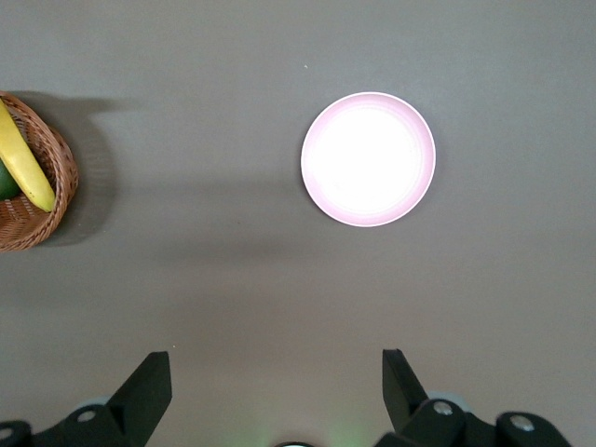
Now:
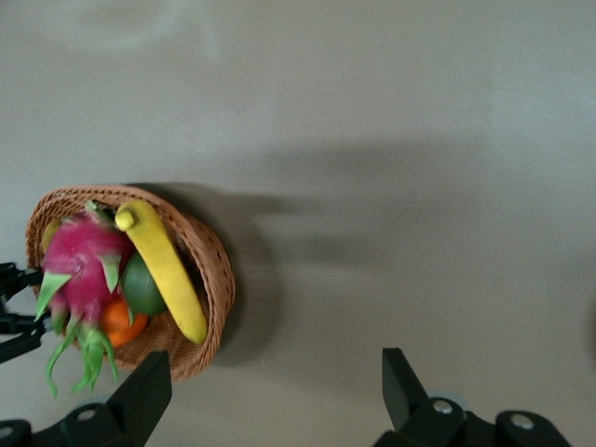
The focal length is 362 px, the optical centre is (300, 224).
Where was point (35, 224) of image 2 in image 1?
out of view
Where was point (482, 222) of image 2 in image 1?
[238, 109]
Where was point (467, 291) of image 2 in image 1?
[234, 154]
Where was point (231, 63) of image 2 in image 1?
out of view
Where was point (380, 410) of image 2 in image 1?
[191, 248]
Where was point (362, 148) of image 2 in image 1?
[165, 64]
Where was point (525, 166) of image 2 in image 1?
[256, 75]
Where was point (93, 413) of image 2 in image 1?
on the gripper
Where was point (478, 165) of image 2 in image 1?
[232, 75]
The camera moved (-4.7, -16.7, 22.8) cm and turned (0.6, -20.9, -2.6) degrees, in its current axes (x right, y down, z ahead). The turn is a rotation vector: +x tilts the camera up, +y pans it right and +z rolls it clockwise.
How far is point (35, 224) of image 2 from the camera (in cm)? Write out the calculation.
In image 1: out of view, so can't triangulate
Depth ≈ 49.5 cm
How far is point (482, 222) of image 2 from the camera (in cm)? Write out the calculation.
In image 1: (238, 109)
Lens distortion: small
Corrected for the turn = (238, 109) rotated by (-0.6, 20.9, 2.6) degrees = (377, 113)
Parallax in y = 113 - 222 = -109 px
Pixels from centre = 113 - 224 = -111 px
Depth = (focal length · move down - pixels from centre · move ahead) / parallax = (362 · (-16.7) - (-111) · 22.8) / (-109) = (-6045.4 - (-2530.8)) / (-109) = -3514.6 / (-109) = 32.2 cm
